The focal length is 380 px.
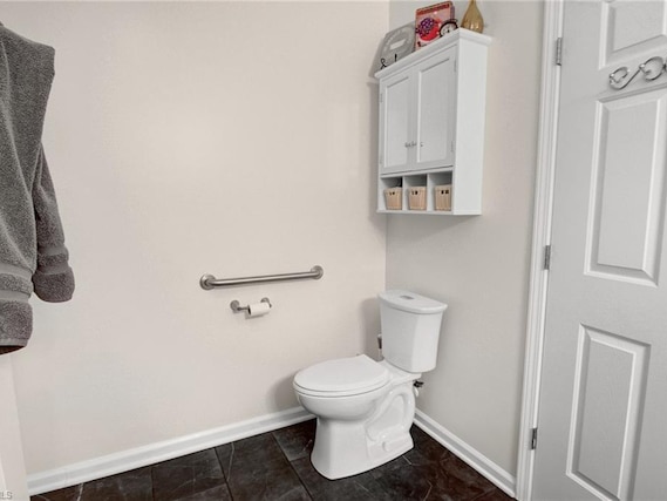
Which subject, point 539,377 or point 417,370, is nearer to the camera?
point 539,377

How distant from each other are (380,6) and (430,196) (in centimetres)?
116

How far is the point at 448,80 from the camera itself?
1536mm

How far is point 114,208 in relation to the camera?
1.62 meters

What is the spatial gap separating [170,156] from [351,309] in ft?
4.02

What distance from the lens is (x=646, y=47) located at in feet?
3.45

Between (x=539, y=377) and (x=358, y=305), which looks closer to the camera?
(x=539, y=377)

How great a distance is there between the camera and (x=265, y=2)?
180 centimetres

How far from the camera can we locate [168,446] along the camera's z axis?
1824mm

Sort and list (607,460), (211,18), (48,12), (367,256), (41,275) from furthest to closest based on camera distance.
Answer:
1. (367,256)
2. (211,18)
3. (48,12)
4. (607,460)
5. (41,275)

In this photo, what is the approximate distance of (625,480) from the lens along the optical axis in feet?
3.89

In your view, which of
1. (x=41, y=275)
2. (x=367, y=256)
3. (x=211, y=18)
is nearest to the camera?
(x=41, y=275)

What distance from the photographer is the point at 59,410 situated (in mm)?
1629

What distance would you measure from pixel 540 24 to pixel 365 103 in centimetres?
93

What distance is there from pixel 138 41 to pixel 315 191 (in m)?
1.00

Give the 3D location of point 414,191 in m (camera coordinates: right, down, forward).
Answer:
(0.37, -0.27, 1.76)

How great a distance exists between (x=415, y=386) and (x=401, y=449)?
300mm

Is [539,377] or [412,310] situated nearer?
[539,377]

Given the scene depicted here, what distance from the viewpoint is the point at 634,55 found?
108 centimetres

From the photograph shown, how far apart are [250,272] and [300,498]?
3.30ft

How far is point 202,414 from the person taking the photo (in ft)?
6.22

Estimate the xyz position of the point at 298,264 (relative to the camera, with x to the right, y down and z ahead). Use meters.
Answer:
(-0.19, 0.07, 2.02)

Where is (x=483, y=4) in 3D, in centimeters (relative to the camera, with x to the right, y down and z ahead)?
(61, -99, 154)
